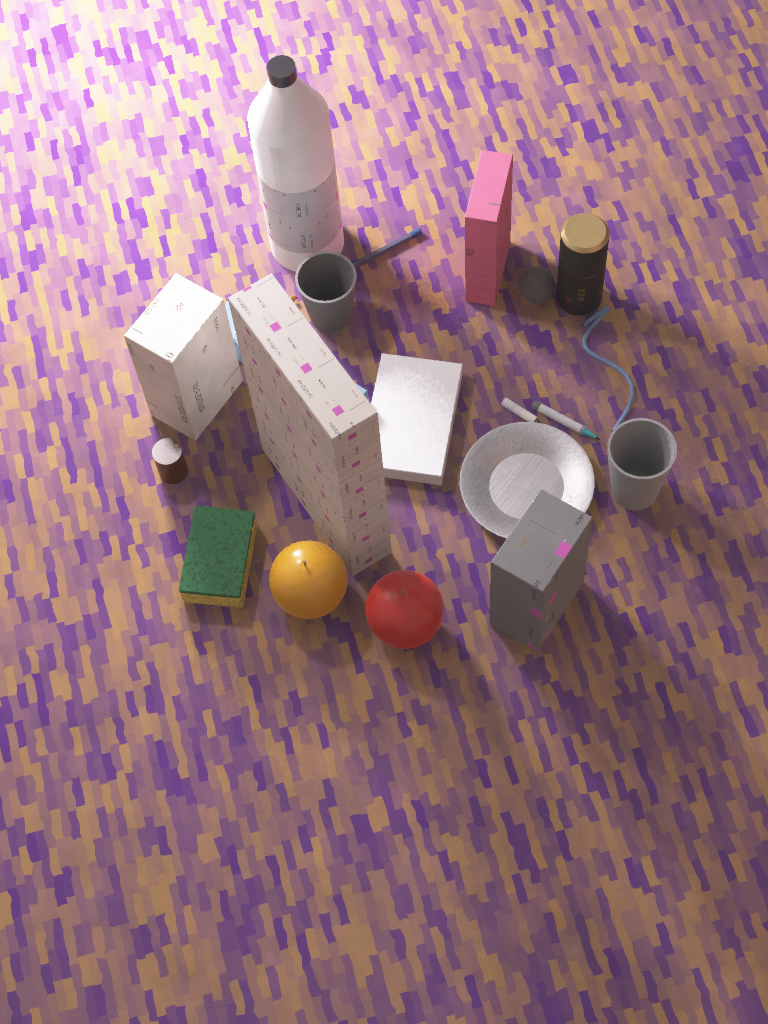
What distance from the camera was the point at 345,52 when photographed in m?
2.18

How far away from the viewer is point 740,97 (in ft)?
6.96

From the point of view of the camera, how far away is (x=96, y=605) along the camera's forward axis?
186.0 centimetres

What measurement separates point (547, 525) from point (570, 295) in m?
0.36

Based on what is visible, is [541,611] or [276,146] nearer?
[541,611]

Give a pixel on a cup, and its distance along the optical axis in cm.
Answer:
[641,458], 187.8 cm

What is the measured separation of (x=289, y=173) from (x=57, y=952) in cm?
84.6

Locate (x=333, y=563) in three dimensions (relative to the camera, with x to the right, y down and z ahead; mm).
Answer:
(-53, 54, 1796)

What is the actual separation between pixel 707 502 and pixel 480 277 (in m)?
0.36

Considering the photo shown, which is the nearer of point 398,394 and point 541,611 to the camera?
point 541,611

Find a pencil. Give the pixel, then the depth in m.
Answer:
(388,247), 2.037 m

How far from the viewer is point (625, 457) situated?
6.147 feet

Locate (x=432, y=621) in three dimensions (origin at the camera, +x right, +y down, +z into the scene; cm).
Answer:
(5.0, 11.2, 177.3)

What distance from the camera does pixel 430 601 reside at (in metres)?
1.77

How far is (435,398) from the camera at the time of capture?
192.8 cm

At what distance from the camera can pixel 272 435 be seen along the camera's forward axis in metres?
1.84

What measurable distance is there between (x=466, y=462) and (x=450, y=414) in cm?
6.0

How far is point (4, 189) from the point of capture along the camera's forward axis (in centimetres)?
211.2

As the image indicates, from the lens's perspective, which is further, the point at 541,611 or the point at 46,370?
the point at 46,370
